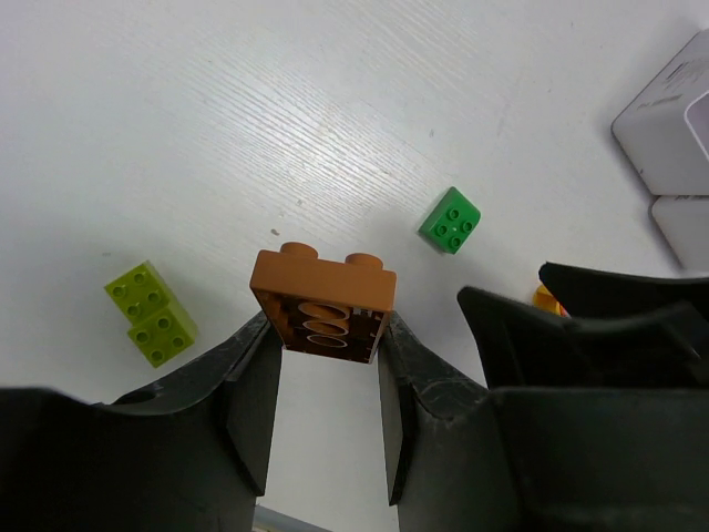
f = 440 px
Q1. Compared with the orange-brown two-by-three brick at pixel (326, 304), is the green brick at pixel (454, 218) closer to the camera or farther from it?
A1. farther

Q2. In comparison with the green brick at pixel (454, 218), is the orange-brown two-by-three brick at pixel (326, 304) positioned left or right in the photo?
A2. left

Q3. Considering only the image's vertical axis, to reach the orange-brown two-by-three brick at pixel (326, 304), which way does the green brick at pixel (454, 218) need to move?
A3. down

Q4. The green brick at pixel (454, 218) wider than 5.9 centimetres?
A4. no

